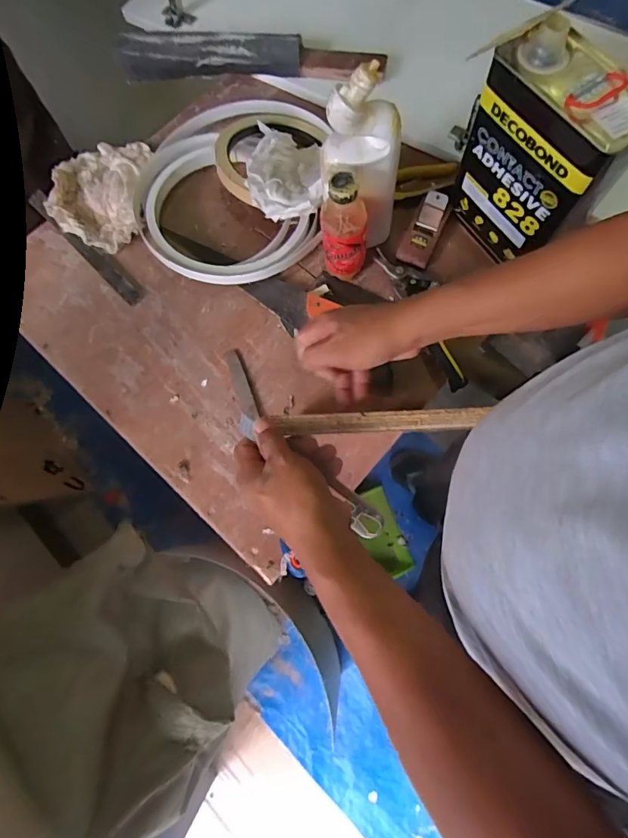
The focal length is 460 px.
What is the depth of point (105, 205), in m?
0.655
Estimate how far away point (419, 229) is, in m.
0.640
